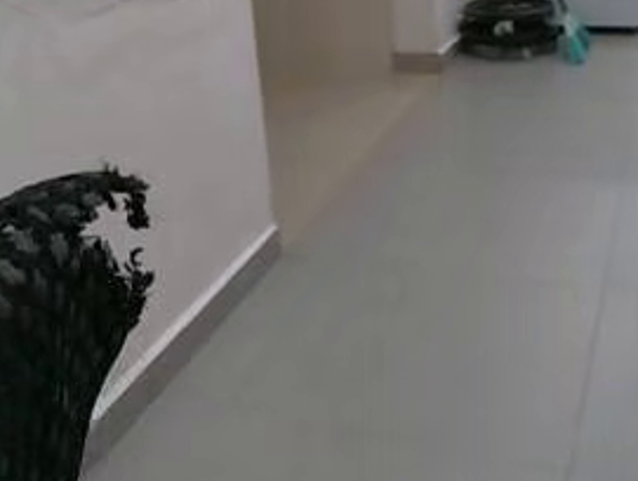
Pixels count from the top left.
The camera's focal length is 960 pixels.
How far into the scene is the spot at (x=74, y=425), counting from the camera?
8.6 cm.
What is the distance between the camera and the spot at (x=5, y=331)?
7.7 cm.
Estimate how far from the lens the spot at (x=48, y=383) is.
8.0 cm.
